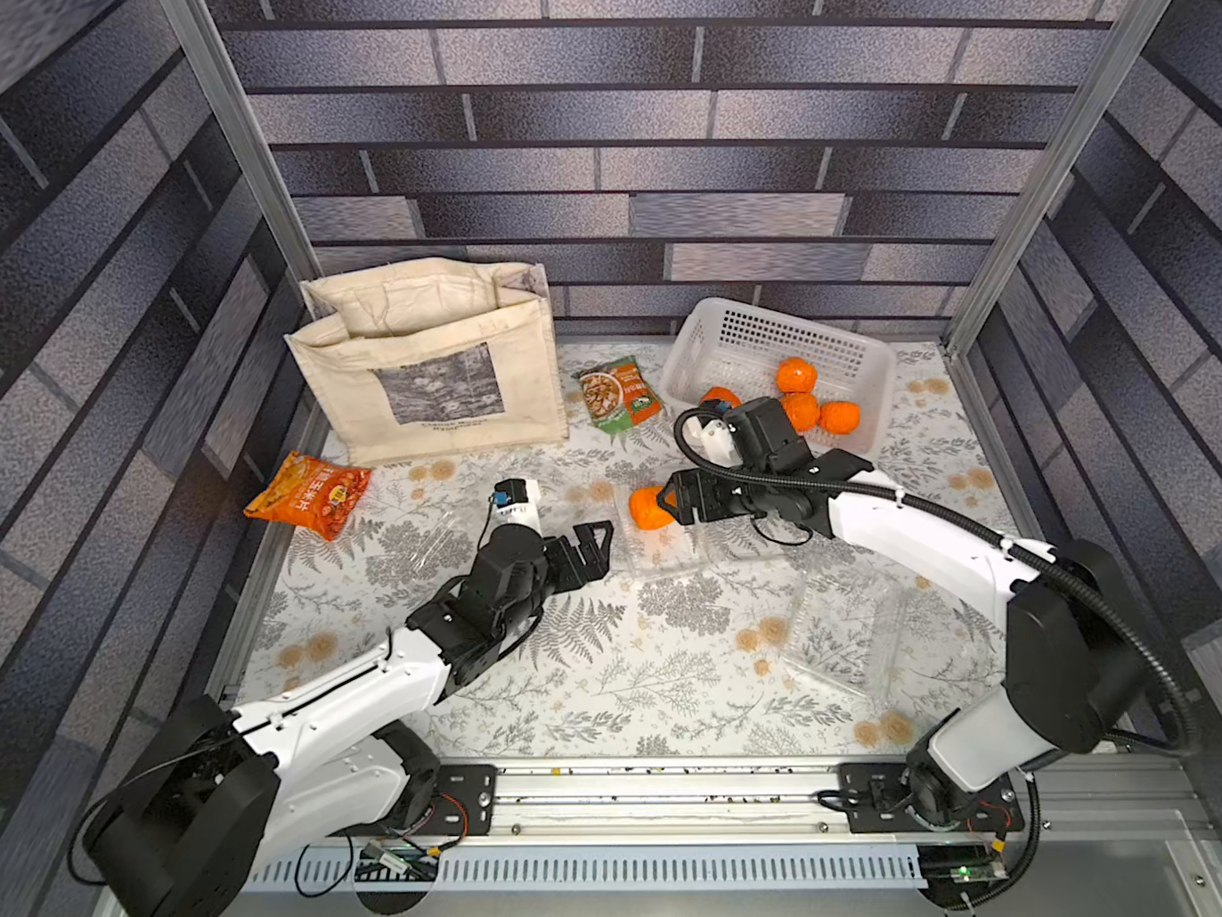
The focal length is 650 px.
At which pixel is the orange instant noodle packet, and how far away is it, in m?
(318, 495), 0.974 m
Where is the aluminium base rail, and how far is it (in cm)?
(675, 824), 74.9 cm
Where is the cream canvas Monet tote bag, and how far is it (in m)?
(409, 358), 0.869 m
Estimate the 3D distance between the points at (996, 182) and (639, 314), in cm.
62.4
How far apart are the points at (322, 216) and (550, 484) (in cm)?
58.1
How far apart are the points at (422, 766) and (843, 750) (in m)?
0.497
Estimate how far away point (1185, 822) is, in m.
0.742
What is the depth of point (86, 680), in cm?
68.1
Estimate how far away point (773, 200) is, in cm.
105.8
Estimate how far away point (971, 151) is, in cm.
98.8
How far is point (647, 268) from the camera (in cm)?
116.1
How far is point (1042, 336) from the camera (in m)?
1.033
